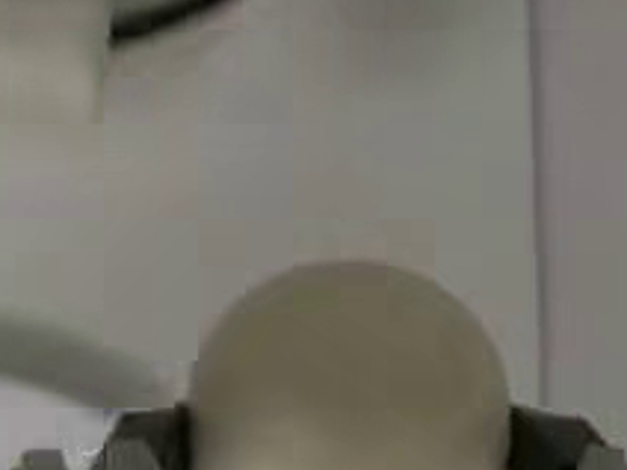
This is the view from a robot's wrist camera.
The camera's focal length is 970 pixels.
Seen from the camera, pixel (276, 1) lies at a depth of 0.50 m.
A string stretched from pixel (276, 1) to pixel (409, 131) would measure 0.10 m.
From the lens, pixel (16, 335) is about 0.44 m away.
In this image, the depth of pixel (545, 199) is roughly 0.53 m.
The photo places pixel (31, 10) at a depth of 0.26 m.
The estimated depth of pixel (409, 131) from the camera is 0.51 m.
Seen from the camera, pixel (196, 223) lies at a depth of 0.47 m.
